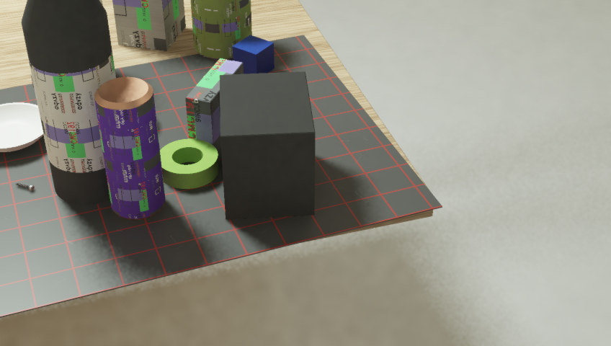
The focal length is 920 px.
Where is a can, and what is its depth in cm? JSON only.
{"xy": [130, 147], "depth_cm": 83.8}
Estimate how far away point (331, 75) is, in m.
1.117
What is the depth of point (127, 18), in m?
1.153
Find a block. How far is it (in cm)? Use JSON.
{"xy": [254, 55], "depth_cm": 108.7}
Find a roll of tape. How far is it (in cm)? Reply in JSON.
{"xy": [191, 171], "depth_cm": 92.5}
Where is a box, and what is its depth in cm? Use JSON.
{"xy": [267, 145], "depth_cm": 84.5}
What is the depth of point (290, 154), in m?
0.854
